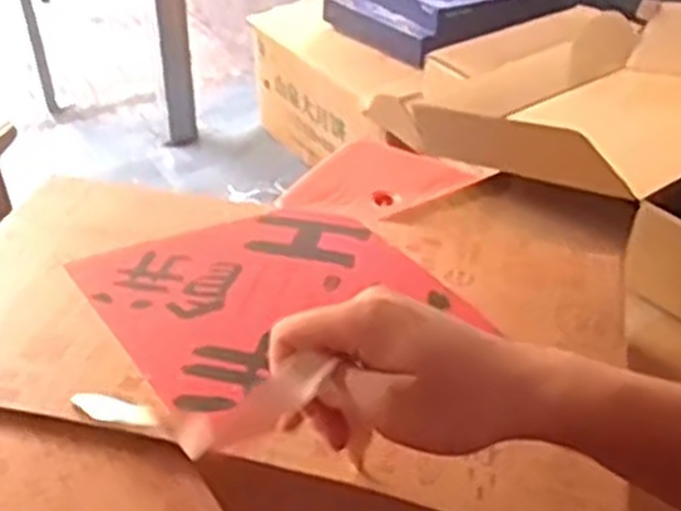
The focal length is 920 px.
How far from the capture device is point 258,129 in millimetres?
2536

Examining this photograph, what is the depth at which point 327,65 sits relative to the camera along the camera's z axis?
2.17 m

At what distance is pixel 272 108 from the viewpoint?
7.983ft

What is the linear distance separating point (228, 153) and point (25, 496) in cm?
204.4

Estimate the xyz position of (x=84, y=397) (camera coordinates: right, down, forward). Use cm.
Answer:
(-15.4, 8.5, 54.0)

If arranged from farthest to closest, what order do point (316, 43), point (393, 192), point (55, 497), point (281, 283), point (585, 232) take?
point (316, 43) > point (393, 192) > point (585, 232) > point (281, 283) > point (55, 497)

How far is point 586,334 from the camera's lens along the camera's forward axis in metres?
0.66

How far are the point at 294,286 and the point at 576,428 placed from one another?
0.29m

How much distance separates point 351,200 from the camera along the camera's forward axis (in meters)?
1.50

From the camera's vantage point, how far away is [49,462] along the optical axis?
1.700 feet

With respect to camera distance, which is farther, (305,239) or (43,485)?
(305,239)

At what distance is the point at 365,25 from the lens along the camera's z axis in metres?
2.24

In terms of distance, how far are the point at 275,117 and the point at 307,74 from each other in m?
0.26

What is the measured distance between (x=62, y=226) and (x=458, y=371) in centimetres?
42.6

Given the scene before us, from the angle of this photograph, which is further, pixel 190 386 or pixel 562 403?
pixel 190 386

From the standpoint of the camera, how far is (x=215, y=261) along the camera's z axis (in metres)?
0.70

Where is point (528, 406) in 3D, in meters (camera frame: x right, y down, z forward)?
(0.085, 0.069, 0.421)

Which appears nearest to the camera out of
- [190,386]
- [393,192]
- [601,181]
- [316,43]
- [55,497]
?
[55,497]

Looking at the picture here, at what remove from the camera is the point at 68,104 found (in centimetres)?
270.1

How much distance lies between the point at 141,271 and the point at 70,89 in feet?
7.25

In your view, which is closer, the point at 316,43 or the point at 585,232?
the point at 585,232

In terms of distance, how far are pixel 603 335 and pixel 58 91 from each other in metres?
2.34

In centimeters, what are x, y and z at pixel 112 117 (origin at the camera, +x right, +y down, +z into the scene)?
(-65.5, -39.3, 261.0)
